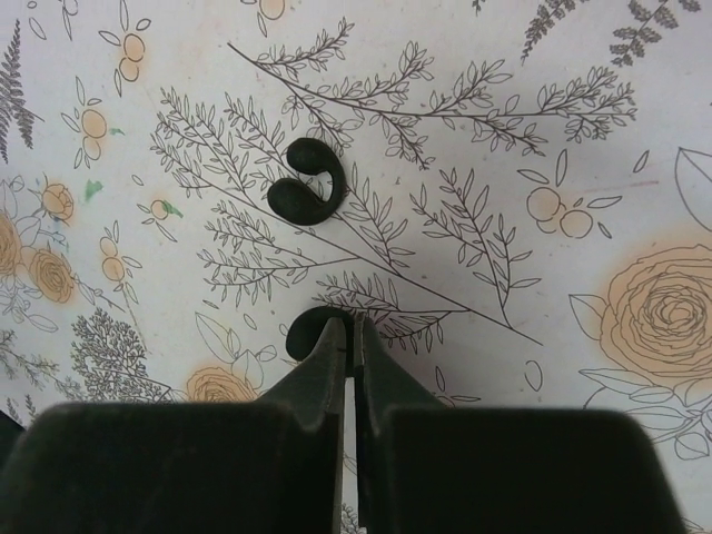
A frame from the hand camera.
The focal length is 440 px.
The small dark rounded earbud seen at (293, 200) — how far ahead of the fingertips along the approach axis? Answer: 23 mm
I need to line up with the small dark rounded earbud seen at (293, 200). How far sideways? Answer: 18 mm to the left
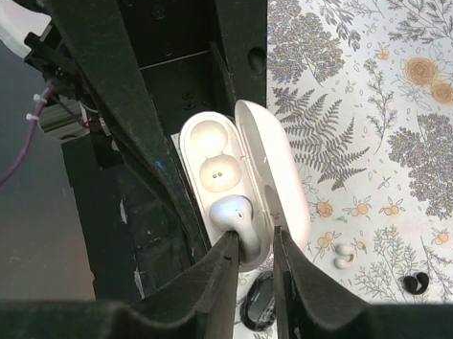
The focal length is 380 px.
The white charging case seen at (257, 145) — how far ahead of the fingertips along the approach axis? Answer: 23 mm
I need to line up with the white earbud seen at (345, 250). How far sideways? Answer: 98 mm to the right
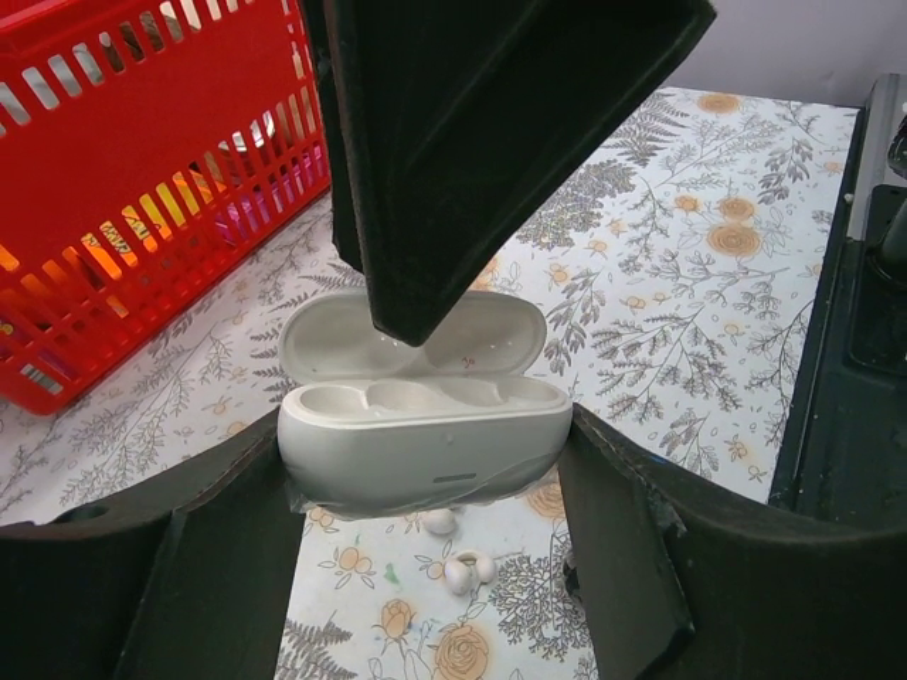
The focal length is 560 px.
The white earbud seen at (471, 565) — how far ahead of the fingertips along the approach axis? Answer: 21 mm
I need to line up with the white charging case seen at (391, 428). How far sideways? Answer: 8 mm to the left
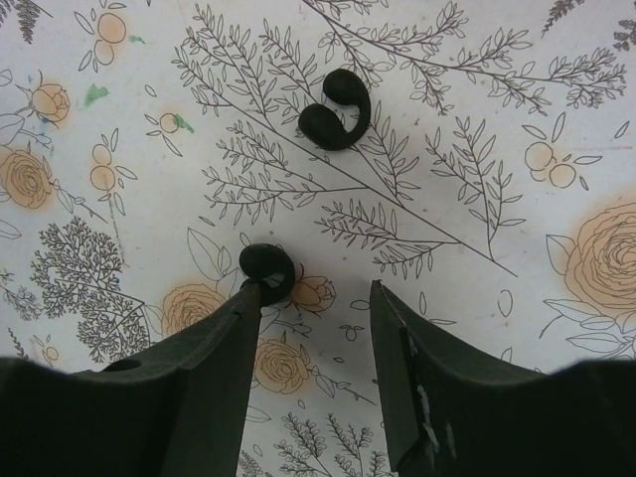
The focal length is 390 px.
The small dark rounded earbud seen at (319, 123) — how far ahead of the fingertips along the approach axis? Answer: 36 mm
